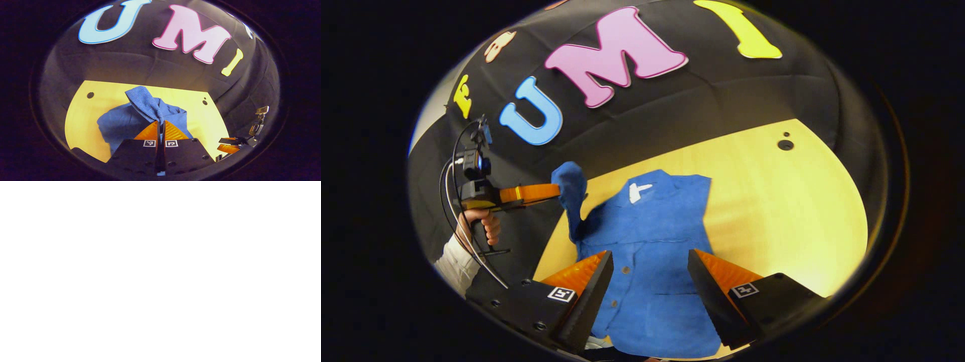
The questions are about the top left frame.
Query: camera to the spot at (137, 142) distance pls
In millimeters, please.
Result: Approx. 66 mm
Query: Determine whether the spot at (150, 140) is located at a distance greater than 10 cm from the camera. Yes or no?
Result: No
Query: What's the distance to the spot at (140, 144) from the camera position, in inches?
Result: Approx. 2.5 in
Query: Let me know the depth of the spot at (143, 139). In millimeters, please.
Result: Approx. 79 mm
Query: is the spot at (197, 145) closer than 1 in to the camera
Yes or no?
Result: No
